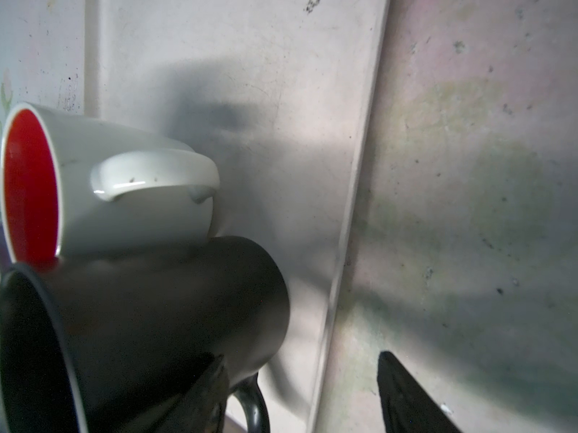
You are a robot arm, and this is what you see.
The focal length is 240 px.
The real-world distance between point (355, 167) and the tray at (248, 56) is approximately 9.3 centimeters.
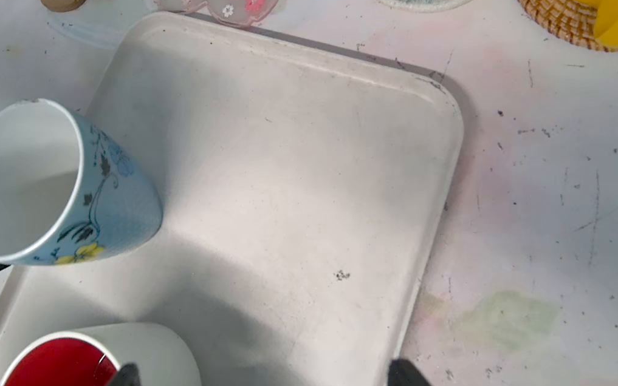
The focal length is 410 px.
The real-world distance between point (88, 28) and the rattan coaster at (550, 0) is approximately 36.3 centimeters.
